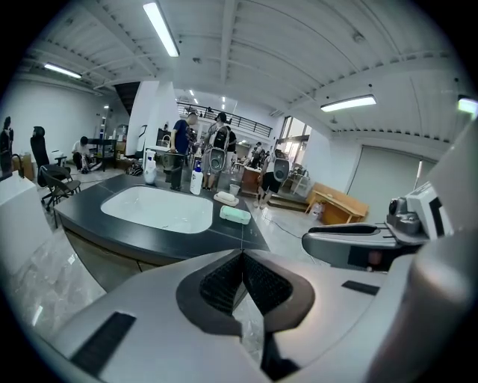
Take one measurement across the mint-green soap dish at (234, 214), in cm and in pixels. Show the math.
Actual span ≈ 11.7 cm
Opposite edges: (220, 211), (249, 219)
Span in the image = √((249 - 220)² + (219 - 211)²) = 30 px
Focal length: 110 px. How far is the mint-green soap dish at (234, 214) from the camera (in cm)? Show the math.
Distance = focal length · actual span / span in the image = 110 · 11.7 / 30 = 42.9 cm
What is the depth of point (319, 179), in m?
3.497
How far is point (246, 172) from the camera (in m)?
2.911
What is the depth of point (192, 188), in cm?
55.7
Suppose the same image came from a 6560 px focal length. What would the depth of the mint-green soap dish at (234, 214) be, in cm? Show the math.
Distance = focal length · actual span / span in the image = 6560 · 11.7 / 30 = 2558.4 cm
